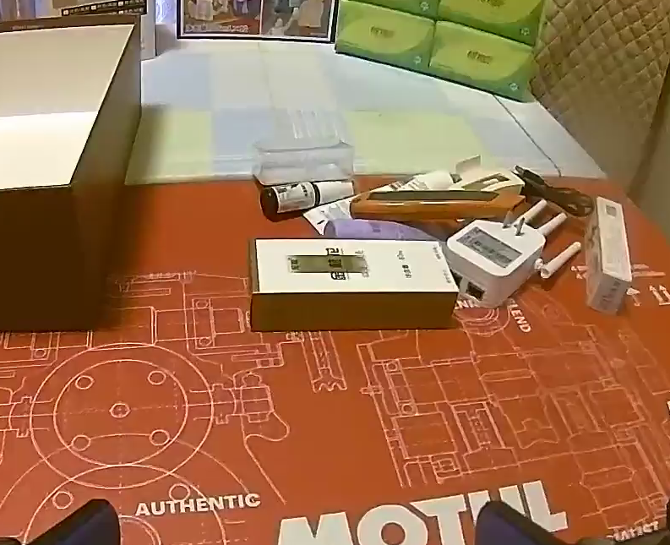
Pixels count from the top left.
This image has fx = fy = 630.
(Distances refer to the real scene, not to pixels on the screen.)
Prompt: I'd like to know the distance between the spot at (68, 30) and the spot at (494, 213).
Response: approximately 18.1 inches

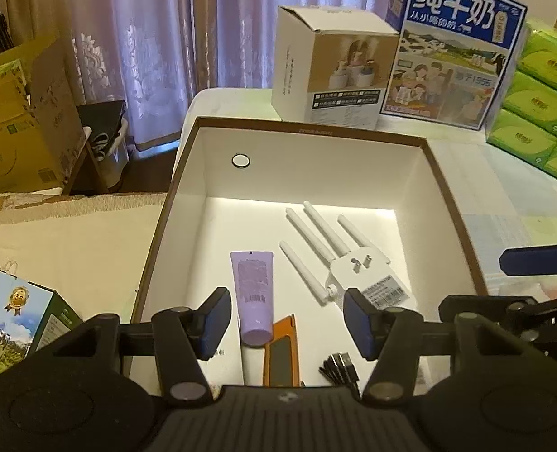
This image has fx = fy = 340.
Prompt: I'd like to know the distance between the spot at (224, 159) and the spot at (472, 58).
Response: approximately 17.9 inches

